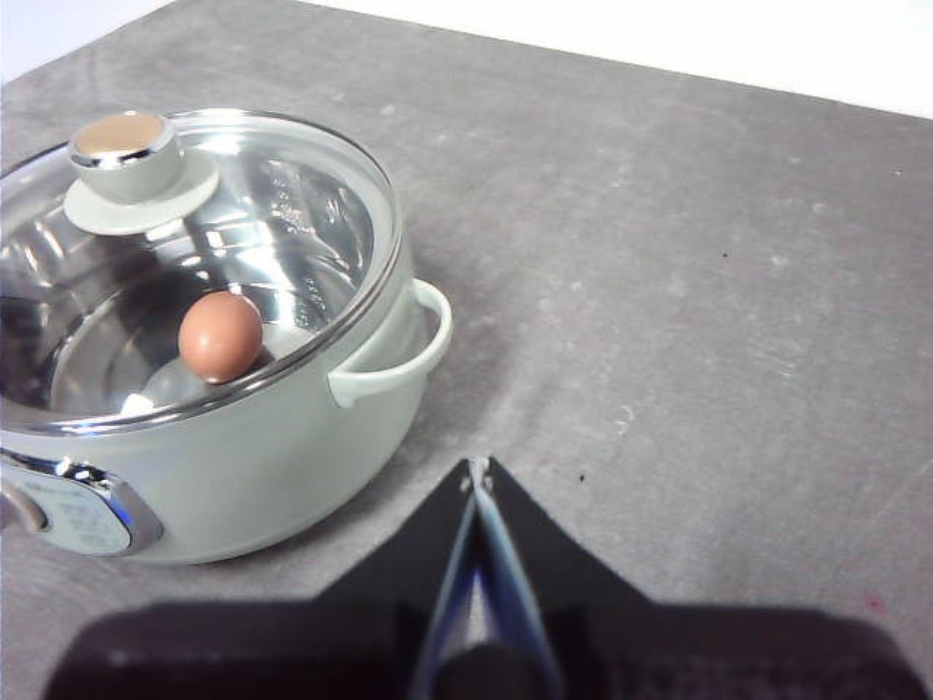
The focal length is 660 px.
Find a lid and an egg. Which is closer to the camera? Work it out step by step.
Lid: pixel (191, 235), depth ≈ 42.1 cm
Egg: pixel (220, 336), depth ≈ 35.8 cm
Comparison: 35.8 < 42.1
Closer to the camera: egg
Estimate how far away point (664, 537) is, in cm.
36.0
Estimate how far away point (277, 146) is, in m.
0.394
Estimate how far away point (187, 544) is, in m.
0.321
